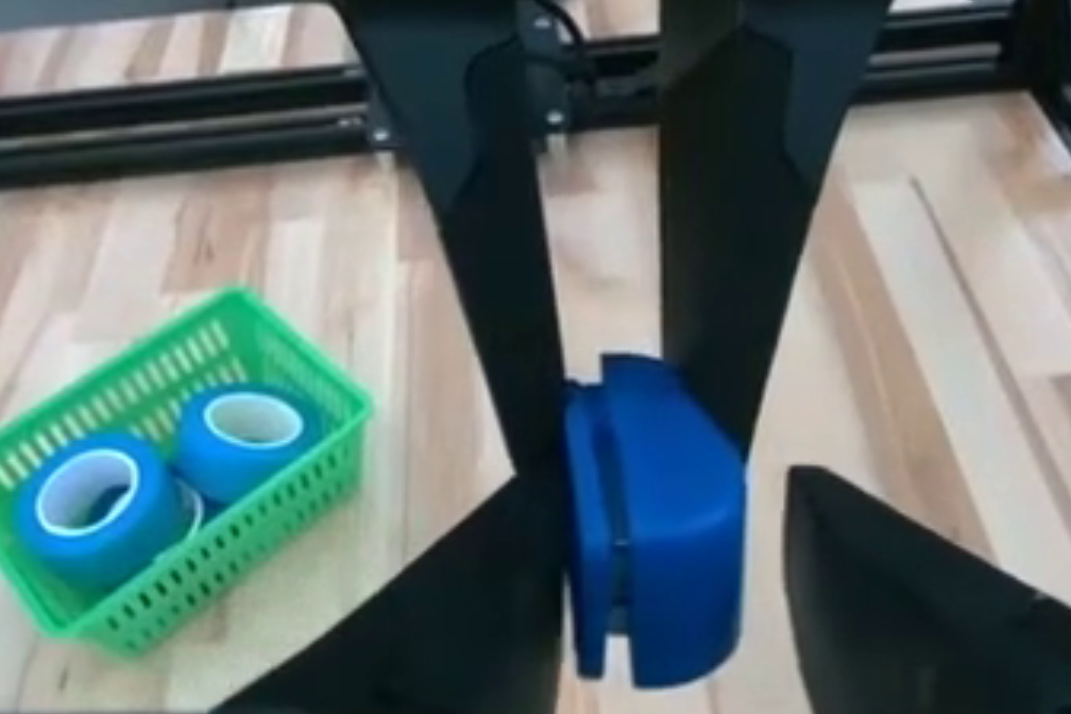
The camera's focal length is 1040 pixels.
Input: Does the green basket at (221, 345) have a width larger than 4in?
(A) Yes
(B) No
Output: A
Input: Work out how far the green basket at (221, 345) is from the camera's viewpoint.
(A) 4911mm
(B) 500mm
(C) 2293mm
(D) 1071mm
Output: B
